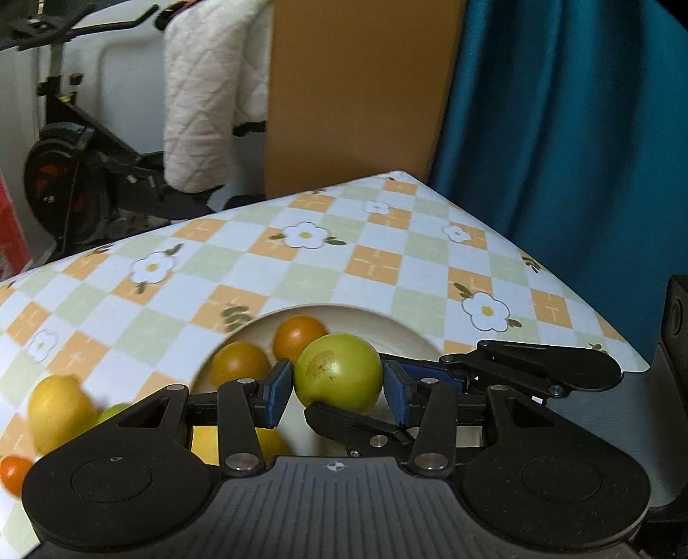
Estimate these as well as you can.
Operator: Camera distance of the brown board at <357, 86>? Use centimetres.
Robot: 46.1 cm
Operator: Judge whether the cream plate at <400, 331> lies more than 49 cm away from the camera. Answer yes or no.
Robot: No
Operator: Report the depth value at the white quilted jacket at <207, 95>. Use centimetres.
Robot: 53.4 cm
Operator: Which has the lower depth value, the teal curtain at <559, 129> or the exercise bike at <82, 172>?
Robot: The teal curtain
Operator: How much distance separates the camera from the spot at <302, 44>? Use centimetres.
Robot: 40.3 cm
